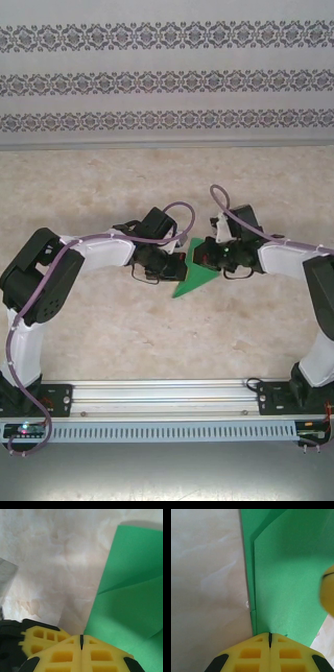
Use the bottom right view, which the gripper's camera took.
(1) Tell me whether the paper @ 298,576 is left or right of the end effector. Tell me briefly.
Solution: The paper @ 298,576 is positioned to the gripper's right.
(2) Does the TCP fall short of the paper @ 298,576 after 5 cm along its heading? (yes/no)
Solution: No.
